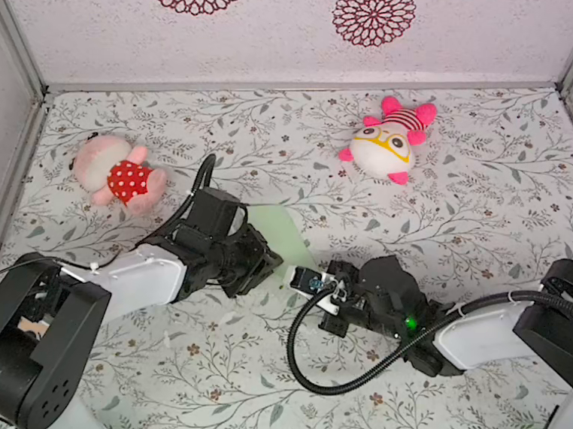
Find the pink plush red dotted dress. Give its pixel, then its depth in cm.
(110, 170), 101.2 cm
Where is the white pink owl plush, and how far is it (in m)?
(384, 148), 1.032 m
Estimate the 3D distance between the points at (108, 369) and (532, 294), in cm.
62.8
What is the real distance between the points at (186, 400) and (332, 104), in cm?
65.2
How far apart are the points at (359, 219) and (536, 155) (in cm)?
39.6
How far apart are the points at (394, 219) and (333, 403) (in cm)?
34.3
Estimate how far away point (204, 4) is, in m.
1.13
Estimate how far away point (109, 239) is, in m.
1.00
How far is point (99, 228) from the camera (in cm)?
101.8
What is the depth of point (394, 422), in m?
0.81
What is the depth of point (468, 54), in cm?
123.4
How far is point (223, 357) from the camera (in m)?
0.87
